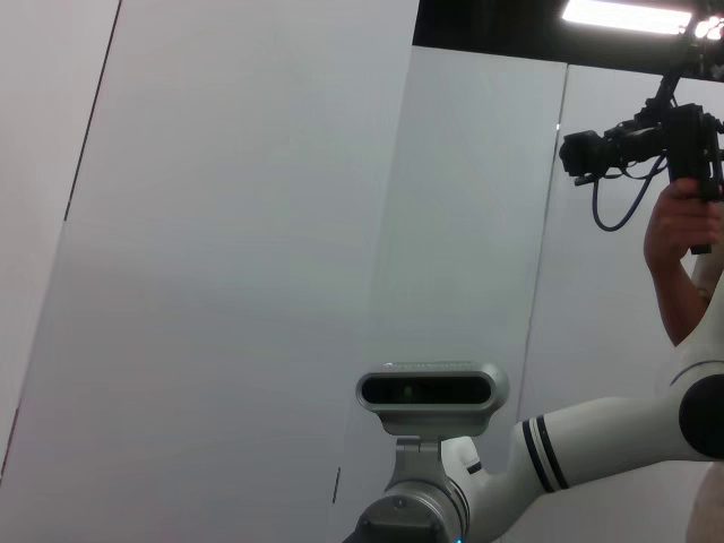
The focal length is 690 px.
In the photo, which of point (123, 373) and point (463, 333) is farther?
point (463, 333)

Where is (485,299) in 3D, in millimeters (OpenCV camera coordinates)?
(236, 44, 1238)

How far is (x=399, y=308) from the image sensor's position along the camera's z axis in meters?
1.220

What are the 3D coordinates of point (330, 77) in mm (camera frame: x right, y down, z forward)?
(-32, -272, 952)

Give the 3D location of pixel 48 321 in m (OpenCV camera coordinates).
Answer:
(-0.381, 0.059, 0.866)

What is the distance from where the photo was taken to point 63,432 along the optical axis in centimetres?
85.5

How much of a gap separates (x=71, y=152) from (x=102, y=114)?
67 mm

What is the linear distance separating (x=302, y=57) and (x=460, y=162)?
44.0 centimetres

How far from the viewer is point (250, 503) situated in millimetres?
862

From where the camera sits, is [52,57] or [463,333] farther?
[463,333]

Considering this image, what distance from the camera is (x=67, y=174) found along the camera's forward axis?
2.888 feet

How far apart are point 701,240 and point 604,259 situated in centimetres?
42.5

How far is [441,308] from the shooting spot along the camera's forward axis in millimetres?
1228

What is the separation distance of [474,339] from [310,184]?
1.512ft

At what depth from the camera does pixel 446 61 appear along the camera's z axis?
1.337 m

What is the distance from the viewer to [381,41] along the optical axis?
96.5 centimetres

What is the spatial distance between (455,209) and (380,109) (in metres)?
0.361

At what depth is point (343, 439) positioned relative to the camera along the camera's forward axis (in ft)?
2.914

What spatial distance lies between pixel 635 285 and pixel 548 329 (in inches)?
7.21

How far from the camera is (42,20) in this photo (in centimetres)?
81.1
